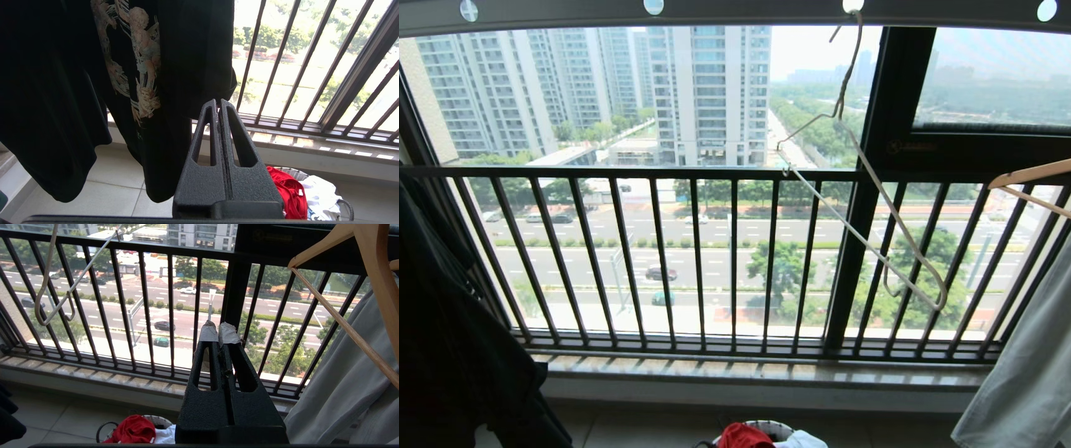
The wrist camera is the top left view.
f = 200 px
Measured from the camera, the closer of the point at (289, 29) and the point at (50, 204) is the point at (289, 29).
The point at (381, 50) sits 865 mm from the camera.
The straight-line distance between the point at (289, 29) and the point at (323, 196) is 705 mm.
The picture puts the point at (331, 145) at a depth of 1153 mm.
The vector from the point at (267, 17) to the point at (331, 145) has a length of 809 mm.
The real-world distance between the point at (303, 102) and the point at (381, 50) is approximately 373 mm.
